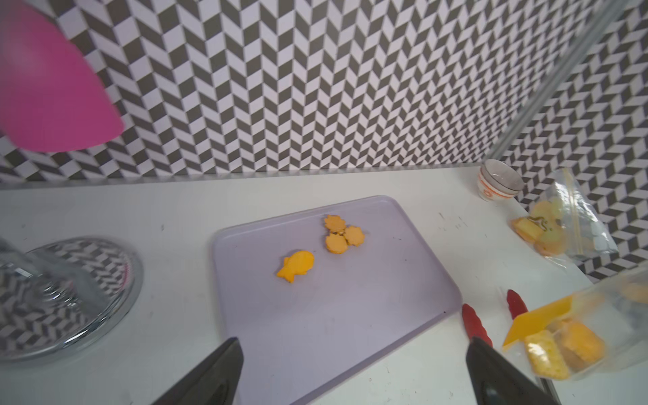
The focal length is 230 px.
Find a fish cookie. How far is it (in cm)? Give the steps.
Location: (296, 267)
Endpoints: (278, 276), (312, 254)
Span in the image = √((312 − 278)² + (276 − 254)²) = 40 px
True span ≈ 6.5 cm
Distance = focal length × true span ÷ span in the image = 230 × 6.5 ÷ 40 = 37.4 cm
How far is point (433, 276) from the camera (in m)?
0.438
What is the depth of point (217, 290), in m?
0.331
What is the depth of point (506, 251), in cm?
53.1
